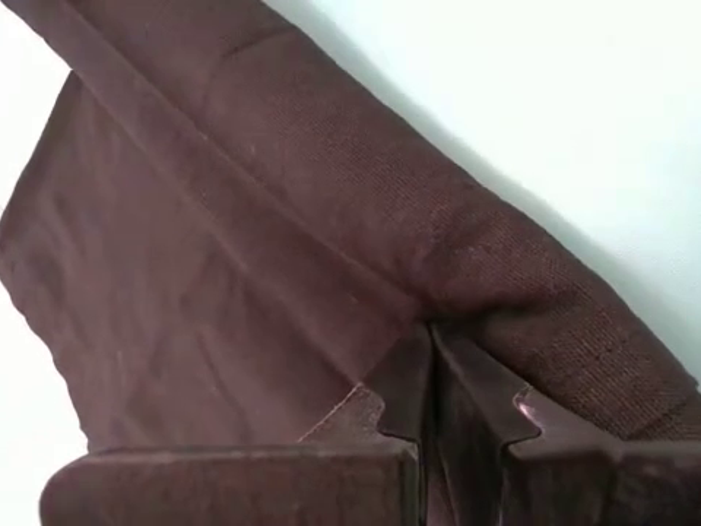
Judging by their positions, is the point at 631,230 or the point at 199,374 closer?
the point at 631,230

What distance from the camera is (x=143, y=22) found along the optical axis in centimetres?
13.6

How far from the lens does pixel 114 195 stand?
0.16 m

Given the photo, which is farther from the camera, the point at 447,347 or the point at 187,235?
the point at 187,235

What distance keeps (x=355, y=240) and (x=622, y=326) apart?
5.6 centimetres

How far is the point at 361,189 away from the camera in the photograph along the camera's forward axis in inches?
4.03

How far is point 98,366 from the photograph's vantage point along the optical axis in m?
0.17

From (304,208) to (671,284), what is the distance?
7.9 centimetres

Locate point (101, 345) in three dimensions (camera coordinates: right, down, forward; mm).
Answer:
(-87, 29, 172)

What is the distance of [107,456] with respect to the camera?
3.7 centimetres

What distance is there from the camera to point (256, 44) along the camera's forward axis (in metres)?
0.12

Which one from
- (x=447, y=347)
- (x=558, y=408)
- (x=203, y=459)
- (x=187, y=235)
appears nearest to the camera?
(x=203, y=459)

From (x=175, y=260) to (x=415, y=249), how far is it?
0.270 ft

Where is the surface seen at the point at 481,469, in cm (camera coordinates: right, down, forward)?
(1.9, 3.0, 6.8)

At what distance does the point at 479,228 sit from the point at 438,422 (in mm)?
39

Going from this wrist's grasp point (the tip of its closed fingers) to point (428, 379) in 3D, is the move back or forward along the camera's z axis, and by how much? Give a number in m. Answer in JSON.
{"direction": "back", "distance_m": 0.029}

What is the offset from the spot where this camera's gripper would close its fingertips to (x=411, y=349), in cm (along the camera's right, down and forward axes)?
(-0.7, -0.3, -1.9)

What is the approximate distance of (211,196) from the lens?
13.3 cm

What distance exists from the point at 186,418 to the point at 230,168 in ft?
0.27

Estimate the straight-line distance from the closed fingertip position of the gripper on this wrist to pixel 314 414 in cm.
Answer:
3.7

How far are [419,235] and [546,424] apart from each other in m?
0.04

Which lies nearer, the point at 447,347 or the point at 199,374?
the point at 447,347

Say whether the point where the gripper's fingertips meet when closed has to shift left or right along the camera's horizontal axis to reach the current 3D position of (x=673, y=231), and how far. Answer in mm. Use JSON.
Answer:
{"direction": "right", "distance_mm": 42}

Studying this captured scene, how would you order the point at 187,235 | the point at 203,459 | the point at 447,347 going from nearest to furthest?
the point at 203,459 < the point at 447,347 < the point at 187,235

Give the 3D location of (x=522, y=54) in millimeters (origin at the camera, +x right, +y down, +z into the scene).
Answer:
(36, -44, 96)

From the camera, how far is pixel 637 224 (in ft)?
0.28

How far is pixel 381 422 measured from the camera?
0.206ft
